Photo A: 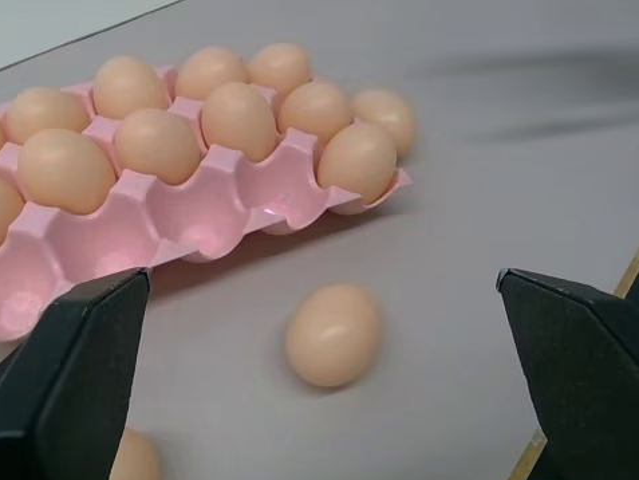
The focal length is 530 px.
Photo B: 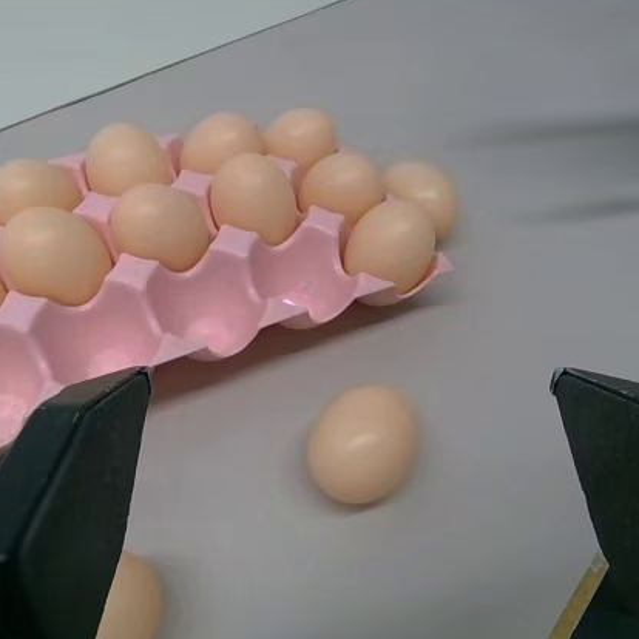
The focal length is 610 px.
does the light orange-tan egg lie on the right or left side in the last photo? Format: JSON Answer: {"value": "left"}
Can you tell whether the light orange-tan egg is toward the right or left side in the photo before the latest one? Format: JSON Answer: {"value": "left"}
